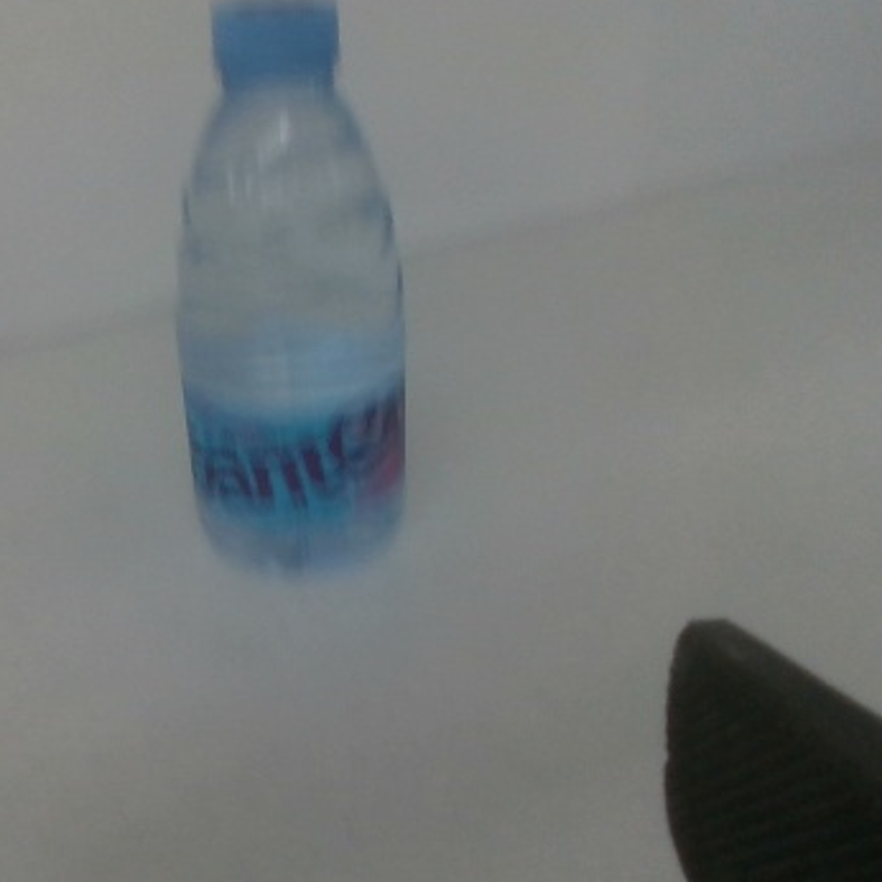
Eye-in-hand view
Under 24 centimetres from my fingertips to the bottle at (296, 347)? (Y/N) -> Y
